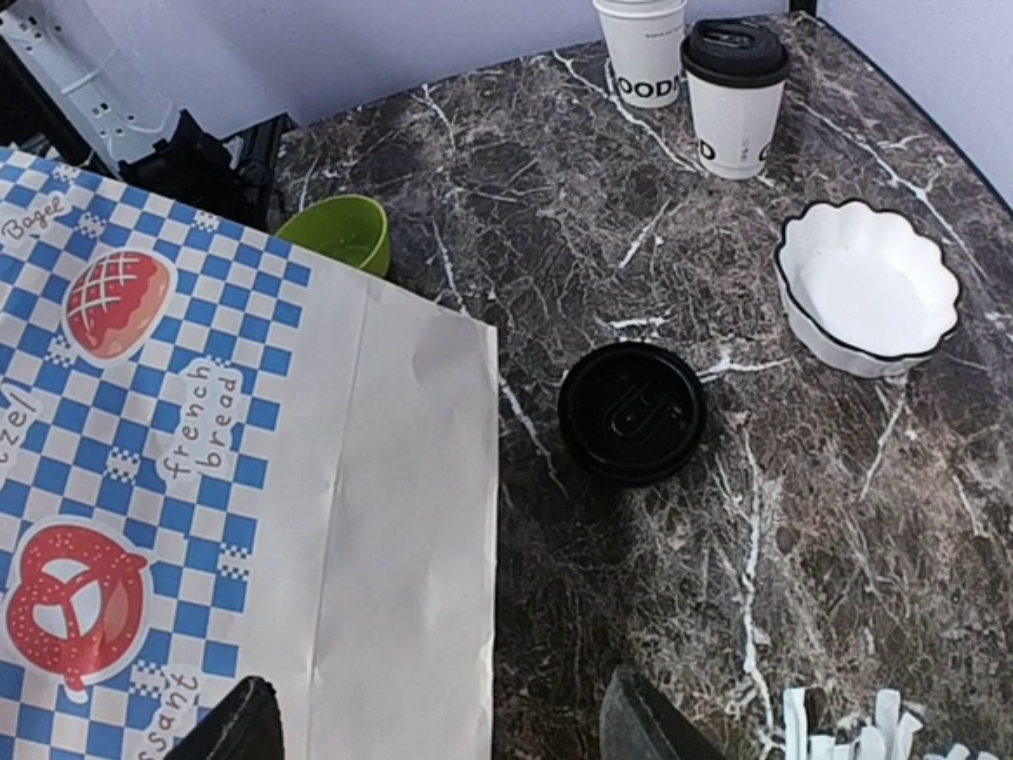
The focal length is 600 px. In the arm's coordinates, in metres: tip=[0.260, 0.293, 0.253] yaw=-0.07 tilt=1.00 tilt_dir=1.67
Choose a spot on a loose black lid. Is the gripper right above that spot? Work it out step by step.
Loose black lid: pixel (631, 409)
Going straight down, the gripper lands at: (559, 717)
Gap right in the picture ≈ 0.059 m
Gap up in the picture ≈ 0.176 m
Picture right, in the arm's axes = (cos(yaw), sin(yaw)) = (cos(-0.07), sin(-0.07)) = (0.998, -0.070)
Picture up, in the arm's axes = (-sin(yaw), cos(yaw)) = (0.070, 0.998)
Move = gap right × picture right + gap up × picture up = 0.059 × (0.998, -0.070) + 0.176 × (0.070, 0.998) = (0.071, 0.172) m
New position = tip + move = (0.260, 0.293) + (0.071, 0.172) = (0.331, 0.465) m
Length of the move = √(0.071² + 0.172²) = 0.186 m
Lined up (within 0.02 m)? 0.186 ≥ 0.02, so no
